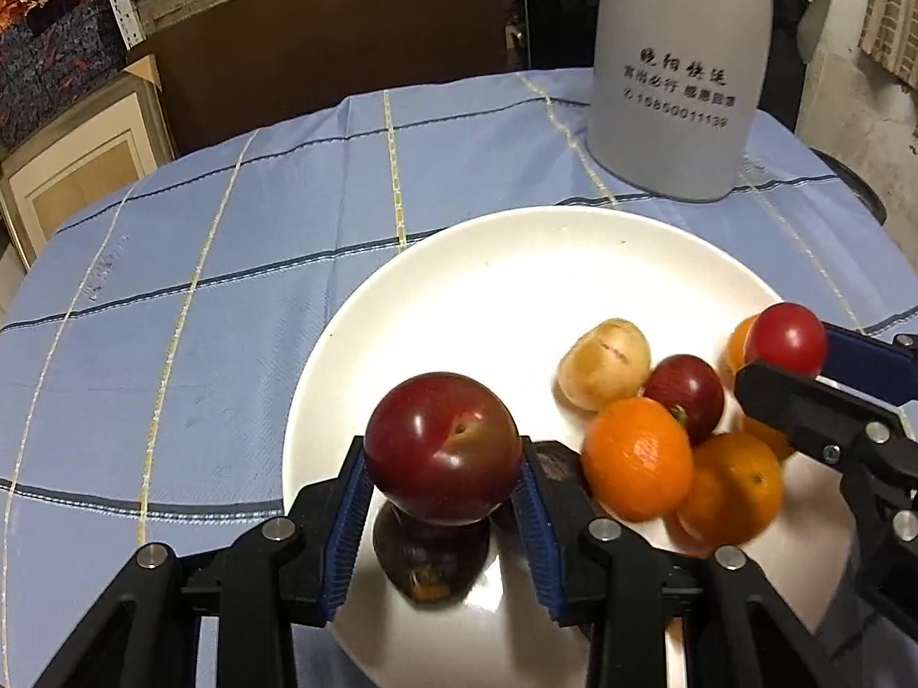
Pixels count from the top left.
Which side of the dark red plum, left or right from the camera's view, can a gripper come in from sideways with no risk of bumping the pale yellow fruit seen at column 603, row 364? left
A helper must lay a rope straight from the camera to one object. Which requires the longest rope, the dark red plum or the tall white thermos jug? the tall white thermos jug
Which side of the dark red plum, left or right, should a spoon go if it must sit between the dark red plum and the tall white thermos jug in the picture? right
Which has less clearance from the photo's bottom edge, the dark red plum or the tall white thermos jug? the dark red plum
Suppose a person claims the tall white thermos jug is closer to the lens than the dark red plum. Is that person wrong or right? wrong
